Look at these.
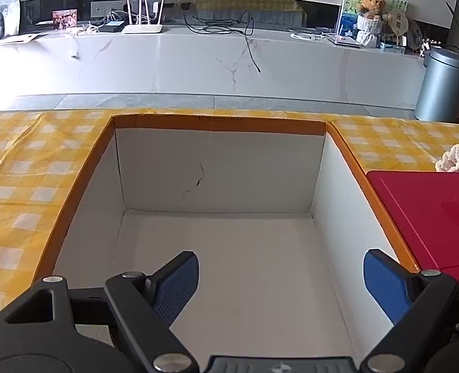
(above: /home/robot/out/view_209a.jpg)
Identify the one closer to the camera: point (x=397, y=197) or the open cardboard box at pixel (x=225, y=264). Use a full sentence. When point (x=397, y=197) and the open cardboard box at pixel (x=225, y=264) are compared by distance to the camera, the closer is point (x=397, y=197).
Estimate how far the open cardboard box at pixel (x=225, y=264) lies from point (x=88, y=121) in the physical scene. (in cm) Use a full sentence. Point (x=88, y=121) and the open cardboard box at pixel (x=225, y=264) are 37.5 centimeters apart.
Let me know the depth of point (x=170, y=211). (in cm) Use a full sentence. Measured from the camera, point (x=170, y=211) is 37.3 centimeters away.
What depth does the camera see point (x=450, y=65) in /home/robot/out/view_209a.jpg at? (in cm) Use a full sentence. Point (x=450, y=65) in /home/robot/out/view_209a.jpg appears at a camera distance of 145.8 centimeters.
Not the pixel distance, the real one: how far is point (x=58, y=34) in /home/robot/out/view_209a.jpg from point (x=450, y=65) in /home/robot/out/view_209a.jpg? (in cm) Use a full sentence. Point (x=58, y=34) in /home/robot/out/view_209a.jpg and point (x=450, y=65) in /home/robot/out/view_209a.jpg are 194.9 centimeters apart.
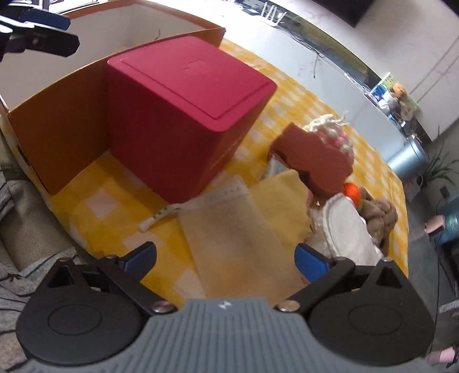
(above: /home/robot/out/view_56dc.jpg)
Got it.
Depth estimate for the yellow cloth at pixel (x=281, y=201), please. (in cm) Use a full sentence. The z-distance from the camera to the yellow cloth at pixel (x=281, y=201) is 23.5 centimeters.
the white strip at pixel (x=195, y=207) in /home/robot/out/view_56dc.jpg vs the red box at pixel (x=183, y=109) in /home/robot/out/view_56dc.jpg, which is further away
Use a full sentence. Between the white strip at pixel (x=195, y=207) in /home/robot/out/view_56dc.jpg and the red box at pixel (x=183, y=109) in /home/robot/out/view_56dc.jpg, the object deeper in the scene is the white strip.
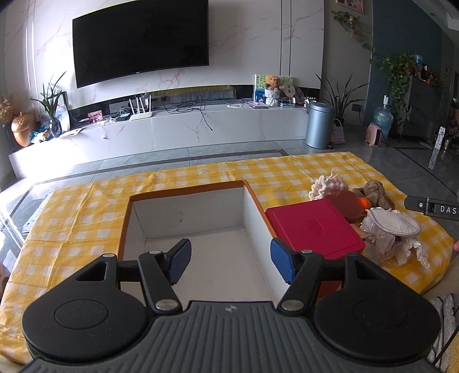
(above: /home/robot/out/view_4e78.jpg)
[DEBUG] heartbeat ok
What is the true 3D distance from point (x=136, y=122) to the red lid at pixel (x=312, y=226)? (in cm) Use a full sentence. In the real scene, point (x=136, y=122) and the red lid at pixel (x=312, y=226) are separated by 164.4 centimeters, point to point.
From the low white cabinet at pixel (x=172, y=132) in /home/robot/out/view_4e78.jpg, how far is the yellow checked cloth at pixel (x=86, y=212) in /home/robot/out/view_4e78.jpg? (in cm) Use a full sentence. The distance from the low white cabinet at pixel (x=172, y=132) in /home/robot/out/view_4e78.jpg to the yellow checked cloth at pixel (x=86, y=212) in /home/robot/out/view_4e78.jpg is 131.2 centimeters.
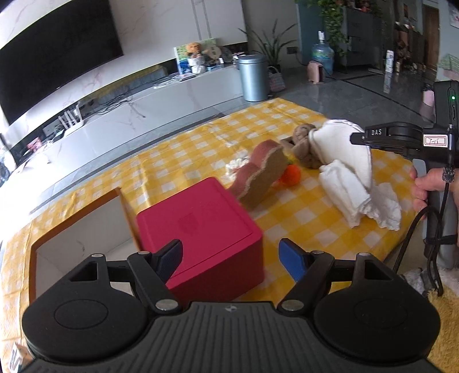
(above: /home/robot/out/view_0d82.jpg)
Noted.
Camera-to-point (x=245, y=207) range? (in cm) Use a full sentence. Point (x=245, y=207) appears at a camera distance of 36.0 centimeters.
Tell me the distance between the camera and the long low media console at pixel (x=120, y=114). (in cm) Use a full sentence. In this image, the depth of the long low media console at pixel (x=120, y=114) is roughly 141.5 centimeters.
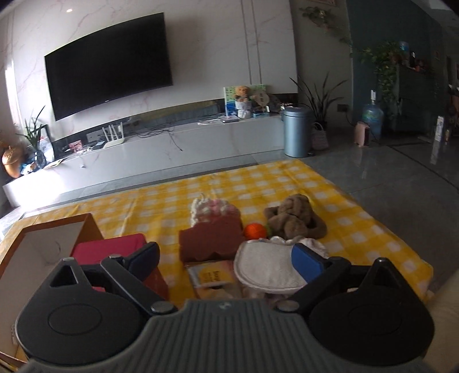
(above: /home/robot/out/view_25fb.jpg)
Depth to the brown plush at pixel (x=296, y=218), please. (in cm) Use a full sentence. The brown plush at pixel (x=296, y=218) sits 36.6 centimeters from the camera.
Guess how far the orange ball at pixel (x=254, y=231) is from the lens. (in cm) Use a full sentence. Relative to the camera, the orange ball at pixel (x=254, y=231) sits at a depth of 34.8 centimeters.
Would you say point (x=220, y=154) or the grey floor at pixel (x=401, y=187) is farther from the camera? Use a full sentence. From the camera's viewpoint, the farther of point (x=220, y=154) and the grey floor at pixel (x=401, y=187) is point (x=220, y=154).
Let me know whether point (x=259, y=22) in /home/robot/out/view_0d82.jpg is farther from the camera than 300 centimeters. no
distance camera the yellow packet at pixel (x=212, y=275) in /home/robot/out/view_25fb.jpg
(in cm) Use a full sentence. The distance from the camera to the yellow packet at pixel (x=212, y=275) in /home/robot/out/view_25fb.jpg is 29.8 centimeters.
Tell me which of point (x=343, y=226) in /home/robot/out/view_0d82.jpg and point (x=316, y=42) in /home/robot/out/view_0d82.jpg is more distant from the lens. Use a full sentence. In terms of distance to the camera, between point (x=343, y=226) in /home/robot/out/view_0d82.jpg and point (x=316, y=42) in /home/robot/out/view_0d82.jpg the larger belongs to point (x=316, y=42) in /home/robot/out/view_0d82.jpg.
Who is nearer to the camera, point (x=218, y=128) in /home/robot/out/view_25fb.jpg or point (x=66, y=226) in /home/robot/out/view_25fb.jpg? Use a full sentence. From the camera's viewpoint, the closer of point (x=218, y=128) in /home/robot/out/view_25fb.jpg and point (x=66, y=226) in /home/robot/out/view_25fb.jpg is point (x=66, y=226) in /home/robot/out/view_25fb.jpg.
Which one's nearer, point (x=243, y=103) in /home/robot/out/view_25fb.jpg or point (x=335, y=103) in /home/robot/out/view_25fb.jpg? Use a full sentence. Point (x=243, y=103) in /home/robot/out/view_25fb.jpg and point (x=335, y=103) in /home/robot/out/view_25fb.jpg differ in depth, and the closer of them is point (x=243, y=103) in /home/robot/out/view_25fb.jpg.
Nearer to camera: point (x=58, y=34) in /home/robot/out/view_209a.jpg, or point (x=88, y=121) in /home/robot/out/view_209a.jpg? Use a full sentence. Of point (x=58, y=34) in /home/robot/out/view_209a.jpg and point (x=88, y=121) in /home/robot/out/view_209a.jpg, the one in front from the camera's view is point (x=88, y=121) in /home/robot/out/view_209a.jpg.
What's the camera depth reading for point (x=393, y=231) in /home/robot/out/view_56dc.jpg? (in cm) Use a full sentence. Measured from the camera, point (x=393, y=231) in /home/robot/out/view_56dc.jpg is 35.6 centimeters away.
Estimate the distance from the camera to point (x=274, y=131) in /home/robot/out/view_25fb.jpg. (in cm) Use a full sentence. Looking through the camera, point (x=274, y=131) in /home/robot/out/view_25fb.jpg is about 178.9 centimeters away.
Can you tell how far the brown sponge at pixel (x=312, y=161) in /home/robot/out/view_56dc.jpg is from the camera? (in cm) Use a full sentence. The depth at the brown sponge at pixel (x=312, y=161) in /home/robot/out/view_56dc.jpg is 27.6 centimeters.
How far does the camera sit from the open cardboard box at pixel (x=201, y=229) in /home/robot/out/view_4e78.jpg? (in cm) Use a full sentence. The range from the camera to the open cardboard box at pixel (x=201, y=229) in /home/robot/out/view_4e78.jpg is 41.6 centimeters.
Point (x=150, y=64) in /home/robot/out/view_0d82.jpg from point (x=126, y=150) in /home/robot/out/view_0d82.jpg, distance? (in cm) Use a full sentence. The distance of point (x=150, y=64) in /home/robot/out/view_0d82.jpg from point (x=126, y=150) in /home/robot/out/view_0d82.jpg is about 77.3 centimeters.
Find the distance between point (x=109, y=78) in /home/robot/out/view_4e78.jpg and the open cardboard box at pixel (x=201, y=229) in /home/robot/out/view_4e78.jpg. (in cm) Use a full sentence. The 3D distance between point (x=109, y=78) in /home/robot/out/view_4e78.jpg and the open cardboard box at pixel (x=201, y=229) in /home/robot/out/view_4e78.jpg comes to 169.7 centimeters.
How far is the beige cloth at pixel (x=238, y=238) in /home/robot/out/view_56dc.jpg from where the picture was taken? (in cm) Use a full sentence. The distance from the camera to the beige cloth at pixel (x=238, y=238) in /home/robot/out/view_56dc.jpg is 21.6 centimeters.
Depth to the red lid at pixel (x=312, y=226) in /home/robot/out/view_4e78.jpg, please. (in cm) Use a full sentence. Along the camera's viewing axis, the red lid at pixel (x=312, y=226) in /home/robot/out/view_4e78.jpg is 28.0 centimeters out.
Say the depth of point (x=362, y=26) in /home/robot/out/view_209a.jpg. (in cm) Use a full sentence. The depth of point (x=362, y=26) in /home/robot/out/view_209a.jpg is 166.8 centimeters.
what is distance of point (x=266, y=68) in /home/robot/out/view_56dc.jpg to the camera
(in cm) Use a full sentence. The photo places point (x=266, y=68) in /home/robot/out/view_56dc.jpg at a depth of 46.6 centimeters.
